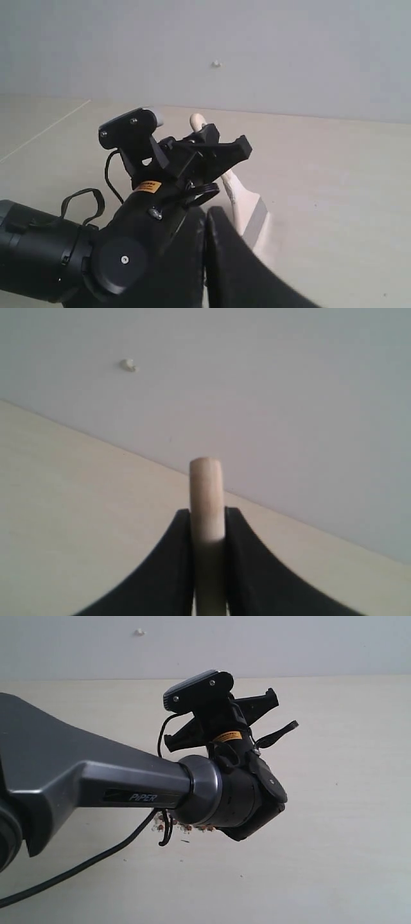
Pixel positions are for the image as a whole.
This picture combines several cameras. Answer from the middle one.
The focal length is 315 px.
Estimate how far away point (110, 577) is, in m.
0.278
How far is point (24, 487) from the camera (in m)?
0.339
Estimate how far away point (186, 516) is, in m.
0.107
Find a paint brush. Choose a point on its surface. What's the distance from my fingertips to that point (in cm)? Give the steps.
Where the fingertips would meet: at (208, 531), depth ≈ 12.0 cm
Paint brush: at (206, 490), depth ≈ 9.4 cm
Forward = object depth − fingertip depth = 9.4 − 12.0 = -2.6 cm
Right of the fingertips ≈ -0.1 cm
Down from the fingertips ≈ -1.9 cm
Straight-line distance = √(forward² + right² + down²) = √((-2.6)² + (-0.1)² + (-1.9)²) = 3.2 cm
